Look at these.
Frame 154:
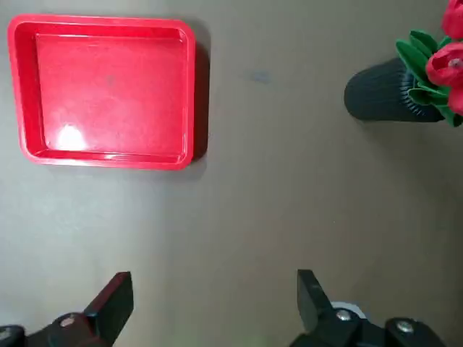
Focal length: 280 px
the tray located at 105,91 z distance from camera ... 533 mm
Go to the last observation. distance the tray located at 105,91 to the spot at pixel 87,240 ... 315 mm
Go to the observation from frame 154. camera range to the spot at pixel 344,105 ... 527 mm
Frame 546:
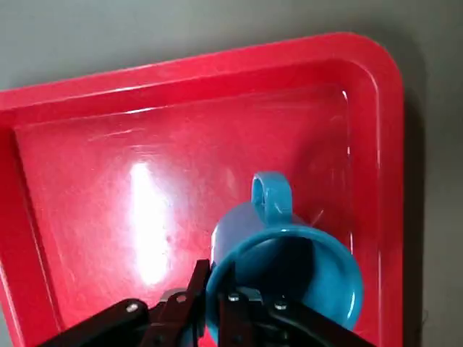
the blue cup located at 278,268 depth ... 187 mm
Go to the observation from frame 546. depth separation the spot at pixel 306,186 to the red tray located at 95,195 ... 43 mm
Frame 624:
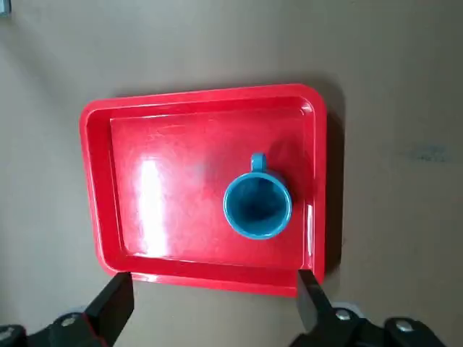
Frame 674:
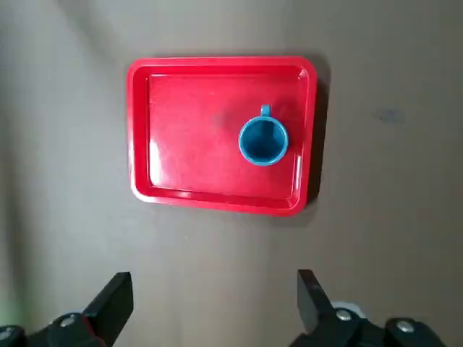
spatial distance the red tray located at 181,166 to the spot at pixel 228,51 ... 227 mm
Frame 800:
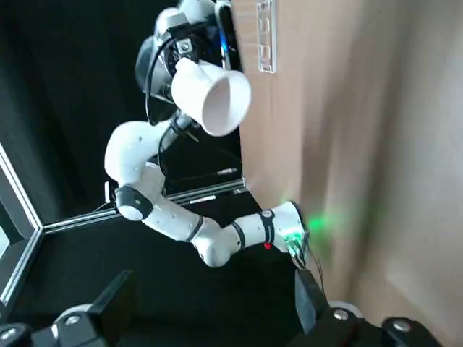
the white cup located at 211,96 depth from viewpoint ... 394 mm
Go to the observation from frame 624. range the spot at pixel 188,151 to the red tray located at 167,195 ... 74 mm
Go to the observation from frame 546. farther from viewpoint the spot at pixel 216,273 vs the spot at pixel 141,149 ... the spot at pixel 141,149
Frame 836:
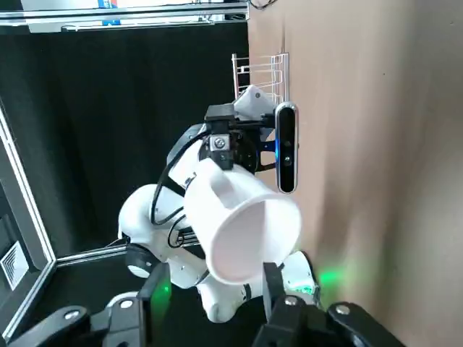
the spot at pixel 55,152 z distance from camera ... 1371 mm
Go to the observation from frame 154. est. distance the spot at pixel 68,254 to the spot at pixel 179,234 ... 249 mm
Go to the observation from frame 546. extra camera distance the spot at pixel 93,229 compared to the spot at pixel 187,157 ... 35 mm
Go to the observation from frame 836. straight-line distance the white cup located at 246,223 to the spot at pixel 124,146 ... 1261 mm
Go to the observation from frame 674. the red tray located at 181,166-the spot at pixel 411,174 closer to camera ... the spot at pixel 411,174
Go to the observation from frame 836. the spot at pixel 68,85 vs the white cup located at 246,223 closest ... the white cup located at 246,223
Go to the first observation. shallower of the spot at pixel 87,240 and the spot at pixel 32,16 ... the spot at pixel 32,16
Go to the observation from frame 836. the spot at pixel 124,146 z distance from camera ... 1438 mm
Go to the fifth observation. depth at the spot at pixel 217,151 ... 1675 mm
